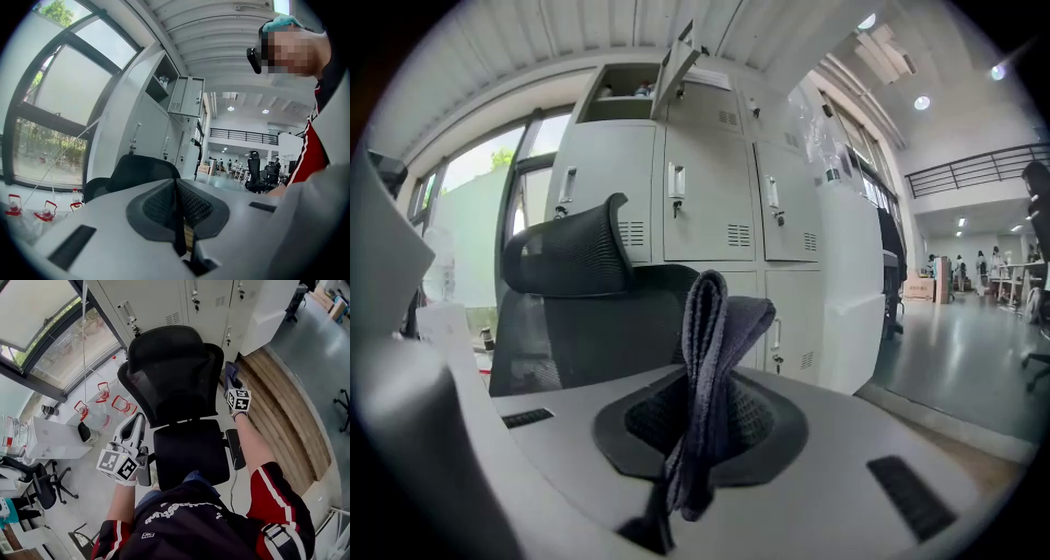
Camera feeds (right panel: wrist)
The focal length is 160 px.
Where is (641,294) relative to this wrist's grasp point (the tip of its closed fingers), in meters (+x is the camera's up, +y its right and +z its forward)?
(0.035, -0.080, 0.120)

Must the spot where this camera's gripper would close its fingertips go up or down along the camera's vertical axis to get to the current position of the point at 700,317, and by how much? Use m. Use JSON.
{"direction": "up", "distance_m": 0.032}

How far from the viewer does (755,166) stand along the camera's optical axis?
1.592 feet

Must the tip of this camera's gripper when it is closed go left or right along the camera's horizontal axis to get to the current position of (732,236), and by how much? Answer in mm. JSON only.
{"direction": "right", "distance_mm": 89}

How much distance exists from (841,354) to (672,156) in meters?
0.927

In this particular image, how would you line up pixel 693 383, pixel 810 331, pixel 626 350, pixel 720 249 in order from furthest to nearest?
pixel 810 331
pixel 720 249
pixel 626 350
pixel 693 383

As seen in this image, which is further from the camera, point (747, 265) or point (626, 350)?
point (747, 265)

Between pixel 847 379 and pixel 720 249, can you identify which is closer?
pixel 720 249

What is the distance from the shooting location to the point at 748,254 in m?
0.468

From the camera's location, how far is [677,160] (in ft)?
1.357

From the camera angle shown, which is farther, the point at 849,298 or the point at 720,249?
the point at 849,298

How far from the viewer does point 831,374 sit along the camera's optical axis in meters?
0.533

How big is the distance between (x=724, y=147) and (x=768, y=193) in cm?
21.2

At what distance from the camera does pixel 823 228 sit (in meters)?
0.571

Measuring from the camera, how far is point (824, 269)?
0.572 meters

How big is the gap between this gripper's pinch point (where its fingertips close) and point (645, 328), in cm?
12.9

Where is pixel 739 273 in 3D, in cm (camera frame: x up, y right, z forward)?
(2.2, 10.3, 46.0)

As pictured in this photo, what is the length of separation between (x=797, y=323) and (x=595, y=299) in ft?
1.907

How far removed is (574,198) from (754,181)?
1.739 ft

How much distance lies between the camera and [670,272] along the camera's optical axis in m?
0.232

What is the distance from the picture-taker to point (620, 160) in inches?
14.62

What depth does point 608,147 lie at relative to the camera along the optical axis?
360 mm

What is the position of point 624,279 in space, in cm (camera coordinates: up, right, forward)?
(0.3, -10.1, 20.1)

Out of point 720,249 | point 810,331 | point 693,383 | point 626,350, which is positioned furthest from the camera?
point 810,331

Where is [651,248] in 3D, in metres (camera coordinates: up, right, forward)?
(0.082, -0.128, 0.397)

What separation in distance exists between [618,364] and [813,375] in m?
0.728

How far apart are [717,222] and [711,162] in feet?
0.653
